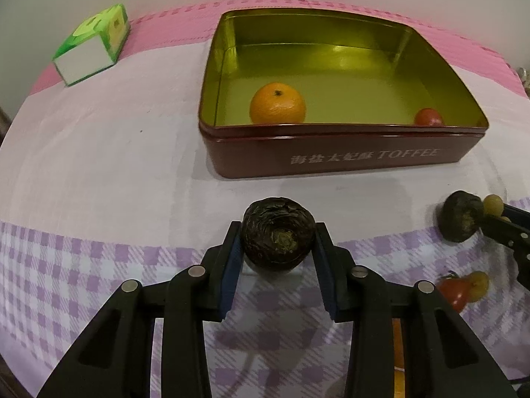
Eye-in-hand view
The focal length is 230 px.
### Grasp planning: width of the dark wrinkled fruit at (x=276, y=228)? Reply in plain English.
The real-world width of the dark wrinkled fruit at (x=276, y=228) is close to 3.6 cm.

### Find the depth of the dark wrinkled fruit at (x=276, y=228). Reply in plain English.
The estimated depth of the dark wrinkled fruit at (x=276, y=228) from the camera is 10.6 cm.

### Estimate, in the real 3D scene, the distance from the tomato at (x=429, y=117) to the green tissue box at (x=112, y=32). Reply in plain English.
The distance separating the tomato at (x=429, y=117) and the green tissue box at (x=112, y=32) is roughly 40.4 cm.

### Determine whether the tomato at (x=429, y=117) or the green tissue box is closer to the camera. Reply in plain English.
In this photo, of the tomato at (x=429, y=117) and the green tissue box, the one closer to the camera is the tomato.

